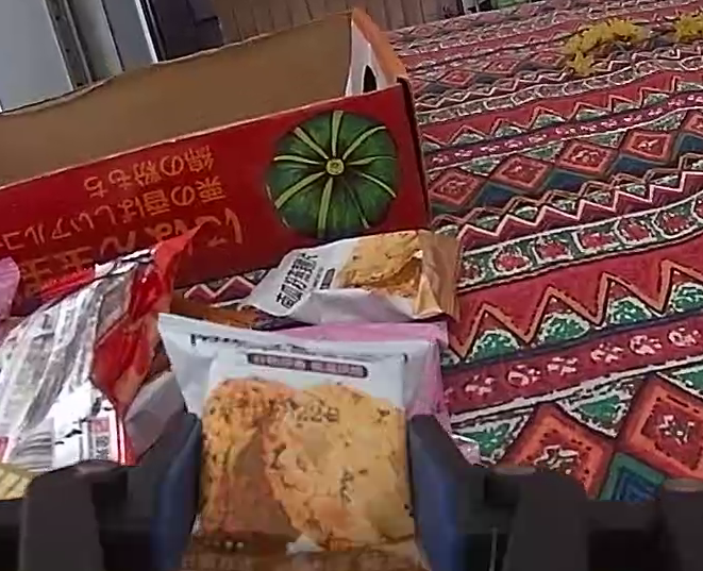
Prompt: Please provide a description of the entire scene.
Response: An open red cardboard box with Japanese lettering and a picture of a green squash stands on a cloth with colourful zigzag and diamond patterns. Several wrapped snacks lie in front of it, and the dark jaws of a gripper are positioned on either side of one packet. Small yellow flowers are visible on the cloth in the background.

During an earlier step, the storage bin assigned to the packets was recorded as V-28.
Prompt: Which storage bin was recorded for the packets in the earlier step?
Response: Bin V-28

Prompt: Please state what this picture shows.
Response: The picture shows a dark gripper at a packaged snack, with other snack packets and an open red cardboard box on a patterned cloth.

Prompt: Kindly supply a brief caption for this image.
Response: Gripper and packaged snacks on patterned cloth

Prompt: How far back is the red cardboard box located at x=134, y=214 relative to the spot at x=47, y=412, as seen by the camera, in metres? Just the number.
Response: 0.119

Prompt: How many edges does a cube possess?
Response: A cube possesses twelve edges.

